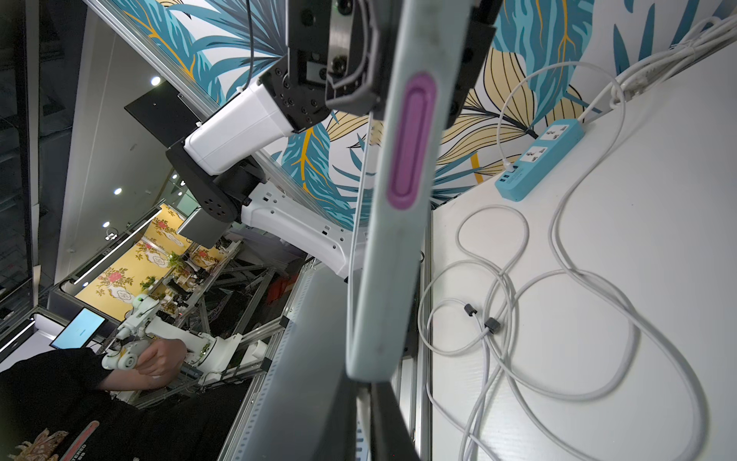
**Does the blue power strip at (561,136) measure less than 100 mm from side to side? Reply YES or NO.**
YES

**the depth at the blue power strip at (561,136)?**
The camera sees the blue power strip at (561,136) at a depth of 44.5 cm.

